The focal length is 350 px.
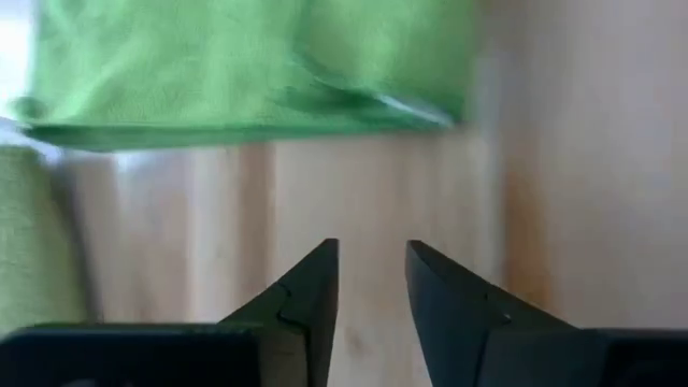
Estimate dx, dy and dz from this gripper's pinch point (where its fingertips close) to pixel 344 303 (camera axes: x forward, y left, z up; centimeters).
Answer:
(2.1, 1.1, -2.1)

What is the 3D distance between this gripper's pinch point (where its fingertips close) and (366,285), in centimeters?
2.3

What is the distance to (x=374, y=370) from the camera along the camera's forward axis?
0.125m

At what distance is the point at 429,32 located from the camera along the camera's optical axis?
4.55 inches

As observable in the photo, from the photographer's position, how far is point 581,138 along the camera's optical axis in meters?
0.105

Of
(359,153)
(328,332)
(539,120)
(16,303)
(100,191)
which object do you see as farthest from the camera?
(100,191)

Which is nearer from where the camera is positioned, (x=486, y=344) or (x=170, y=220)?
(x=486, y=344)

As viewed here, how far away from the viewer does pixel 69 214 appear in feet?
0.607

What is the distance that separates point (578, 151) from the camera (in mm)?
105

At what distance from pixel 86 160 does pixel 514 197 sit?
0.690ft

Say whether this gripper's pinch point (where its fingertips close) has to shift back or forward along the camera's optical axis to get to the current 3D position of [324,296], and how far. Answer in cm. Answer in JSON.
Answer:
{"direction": "back", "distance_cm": 3.6}

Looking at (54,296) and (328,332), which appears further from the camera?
(54,296)

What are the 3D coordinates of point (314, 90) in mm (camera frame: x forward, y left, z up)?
(130, 12, 40)

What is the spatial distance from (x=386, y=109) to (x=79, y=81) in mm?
165

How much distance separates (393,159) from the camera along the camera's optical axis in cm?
12.6

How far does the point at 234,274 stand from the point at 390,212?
0.073m

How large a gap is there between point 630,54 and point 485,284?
8.5 centimetres

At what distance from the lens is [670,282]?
9.6 cm

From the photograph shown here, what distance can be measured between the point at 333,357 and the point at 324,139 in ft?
0.274

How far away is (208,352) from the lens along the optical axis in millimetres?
36

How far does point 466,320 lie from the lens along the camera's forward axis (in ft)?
0.216

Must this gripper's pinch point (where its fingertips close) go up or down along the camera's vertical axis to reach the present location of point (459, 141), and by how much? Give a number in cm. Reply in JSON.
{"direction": "up", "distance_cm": 3.8}

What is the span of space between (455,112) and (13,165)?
201 mm

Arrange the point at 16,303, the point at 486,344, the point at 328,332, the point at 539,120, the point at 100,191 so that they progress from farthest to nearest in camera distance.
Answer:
the point at 100,191, the point at 16,303, the point at 539,120, the point at 328,332, the point at 486,344

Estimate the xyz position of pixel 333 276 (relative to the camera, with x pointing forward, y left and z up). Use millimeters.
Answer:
(87, 3, -20)

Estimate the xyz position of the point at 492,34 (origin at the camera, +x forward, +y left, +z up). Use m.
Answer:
(0.115, -0.049, 0.054)

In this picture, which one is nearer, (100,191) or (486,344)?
(486,344)
